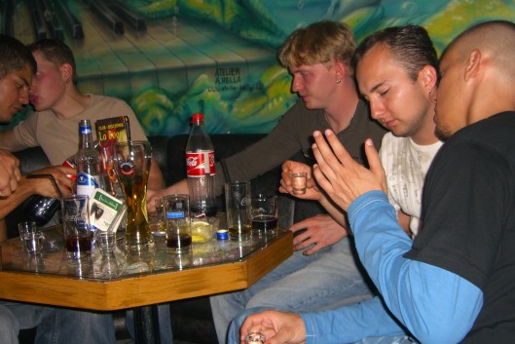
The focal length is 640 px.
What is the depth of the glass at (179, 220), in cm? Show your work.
Endpoints: (175, 194), (180, 253)
Physical size ≈ 12.9 cm
Size in pixels = √((180 - 175)² + (253 - 194)²) = 59 px
Distance from the camera = focal length × physical size / size in pixels = 640 × 12.9 / 59 = 139.9 cm
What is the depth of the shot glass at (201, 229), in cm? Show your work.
Endpoints: (201, 219), (201, 242)
Physical size ≈ 5.6 cm
Size in pixels = 242 - 219 = 23 px
Distance from the camera = focal length × physical size / size in pixels = 640 × 5.6 / 23 = 155.8 cm
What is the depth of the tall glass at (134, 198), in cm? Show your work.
Endpoints: (128, 142), (142, 245)
Physical size ≈ 24.0 cm
Size in pixels = √((142 - 128)² + (245 - 142)²) = 104 px
Distance from the camera = focal length × physical size / size in pixels = 640 × 24.0 / 104 = 147.7 cm
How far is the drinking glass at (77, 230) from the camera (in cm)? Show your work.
Endpoints: (73, 194), (81, 257)
Physical size ≈ 13.8 cm
Size in pixels = √((81 - 73)² + (257 - 194)²) = 64 px
Distance from the camera = focal length × physical size / size in pixels = 640 × 13.8 / 64 = 138.0 cm
